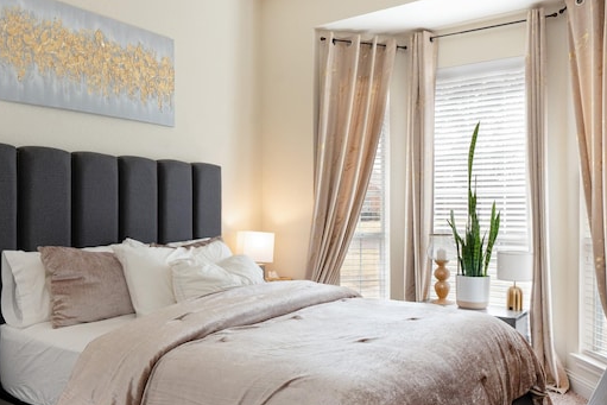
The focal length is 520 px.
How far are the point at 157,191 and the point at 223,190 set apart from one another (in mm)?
810

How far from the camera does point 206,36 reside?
12.9 ft

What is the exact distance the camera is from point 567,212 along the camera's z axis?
3677 mm

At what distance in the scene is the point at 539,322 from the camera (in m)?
3.57

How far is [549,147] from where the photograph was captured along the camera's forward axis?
3737 mm

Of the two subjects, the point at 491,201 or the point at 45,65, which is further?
the point at 491,201

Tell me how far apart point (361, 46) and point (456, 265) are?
1906 millimetres

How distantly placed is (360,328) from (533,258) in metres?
1.98

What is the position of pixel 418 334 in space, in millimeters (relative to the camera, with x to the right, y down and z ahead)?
(446, 511, 2024)

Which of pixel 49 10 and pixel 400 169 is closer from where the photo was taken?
pixel 49 10

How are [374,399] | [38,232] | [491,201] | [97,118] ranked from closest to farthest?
[374,399] < [38,232] < [97,118] < [491,201]

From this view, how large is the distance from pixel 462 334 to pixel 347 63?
272 centimetres

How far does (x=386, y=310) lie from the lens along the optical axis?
2545 millimetres

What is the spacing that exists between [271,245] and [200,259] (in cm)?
112

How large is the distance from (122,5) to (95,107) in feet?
2.32

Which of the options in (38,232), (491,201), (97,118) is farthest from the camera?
(491,201)

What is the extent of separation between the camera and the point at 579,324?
360 centimetres

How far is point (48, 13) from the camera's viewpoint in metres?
2.82

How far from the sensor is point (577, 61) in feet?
11.3

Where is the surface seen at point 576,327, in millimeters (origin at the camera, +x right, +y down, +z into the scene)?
(1871, 856, 3612)

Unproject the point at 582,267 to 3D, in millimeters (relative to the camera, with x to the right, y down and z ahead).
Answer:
(1901, 447, 3603)

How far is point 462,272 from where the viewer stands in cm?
372
